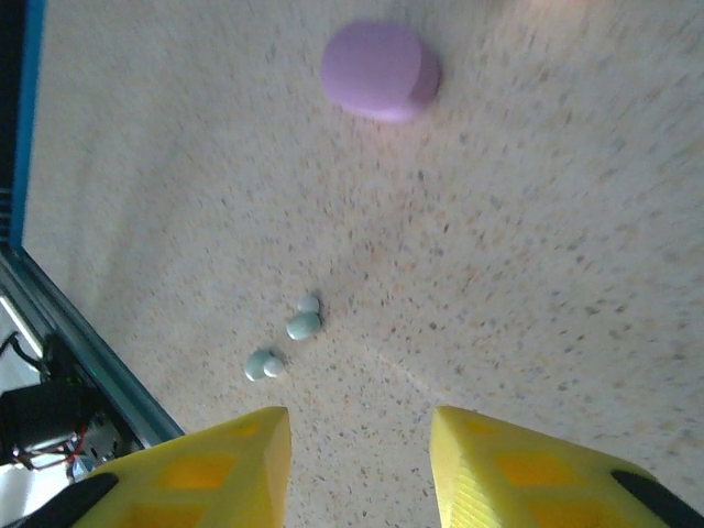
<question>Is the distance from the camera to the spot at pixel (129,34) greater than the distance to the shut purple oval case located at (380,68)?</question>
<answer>Yes.</answer>
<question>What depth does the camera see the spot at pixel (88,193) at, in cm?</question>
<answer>Roughly 43.6 cm.</answer>
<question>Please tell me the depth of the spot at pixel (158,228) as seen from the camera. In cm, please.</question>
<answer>Roughly 35.9 cm.</answer>
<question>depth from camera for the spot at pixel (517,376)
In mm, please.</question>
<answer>Roughly 189 mm.</answer>
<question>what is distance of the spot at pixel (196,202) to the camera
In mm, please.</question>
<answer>Roughly 325 mm.</answer>
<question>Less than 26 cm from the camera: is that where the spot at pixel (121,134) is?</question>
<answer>No.</answer>
